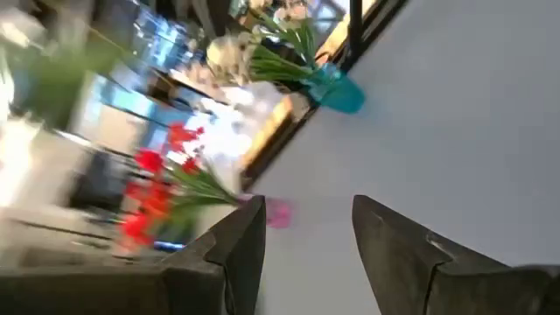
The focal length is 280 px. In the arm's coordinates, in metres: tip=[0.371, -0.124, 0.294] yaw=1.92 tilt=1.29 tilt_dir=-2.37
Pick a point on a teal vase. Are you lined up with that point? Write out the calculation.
Teal vase: at (337, 92)
Where the gripper would land if it went straight down: right of the image
Gap right in the image ≈ -0.126 m
Gap up in the image ≈ 0.377 m
Image right, in the arm's axes = (cos(yaw), sin(yaw)) = (cos(1.92), sin(1.92)) = (-0.342, 0.940)
Image up, in the arm's axes = (-sin(yaw), cos(yaw)) = (-0.940, -0.342)
Move = gap right × image right + gap up × image up = -0.126 × (-0.342, 0.940) + 0.377 × (-0.940, -0.342) = (-0.311, -0.247) m
New position = tip + move = (0.371, -0.124) + (-0.311, -0.247) = (0.060, -0.371) m
Length of the move = √((-0.311)² + (-0.247)²) = 0.397 m
Lined up (within 0.02 m)? 0.397 ≥ 0.02, so no
